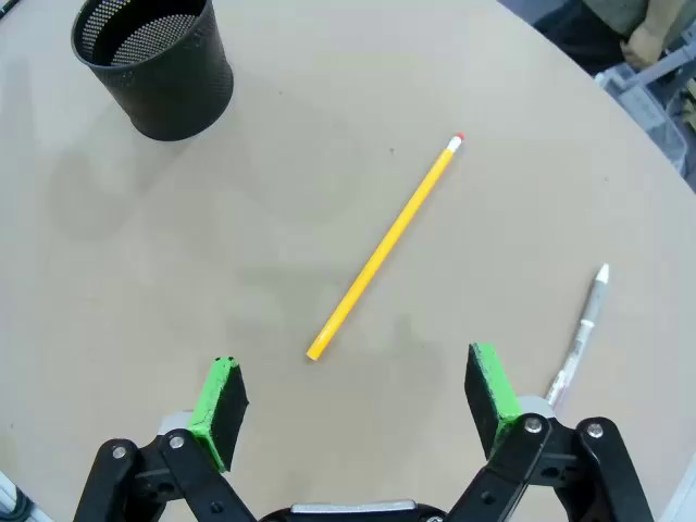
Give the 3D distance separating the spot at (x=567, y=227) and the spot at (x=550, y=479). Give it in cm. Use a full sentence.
The spot at (x=567, y=227) and the spot at (x=550, y=479) sit about 24.2 cm from each other.

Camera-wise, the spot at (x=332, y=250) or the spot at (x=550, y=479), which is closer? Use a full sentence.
From the camera's viewpoint, the closer of the spot at (x=332, y=250) and the spot at (x=550, y=479) is the spot at (x=550, y=479).

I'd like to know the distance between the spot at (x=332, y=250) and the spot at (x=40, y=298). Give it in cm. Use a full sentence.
The 3D distance between the spot at (x=332, y=250) and the spot at (x=40, y=298) comes to 21.0 cm.

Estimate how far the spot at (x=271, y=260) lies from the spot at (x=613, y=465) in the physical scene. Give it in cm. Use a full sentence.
A straight line from the spot at (x=613, y=465) to the spot at (x=271, y=260) would be 21.2 cm long.

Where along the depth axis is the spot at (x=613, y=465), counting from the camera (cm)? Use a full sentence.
In camera coordinates, the spot at (x=613, y=465) has a depth of 6.8 cm.

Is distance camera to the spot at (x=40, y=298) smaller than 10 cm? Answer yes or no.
No

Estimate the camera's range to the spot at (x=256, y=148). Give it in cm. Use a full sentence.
The spot at (x=256, y=148) lies at roughly 24.7 cm from the camera.

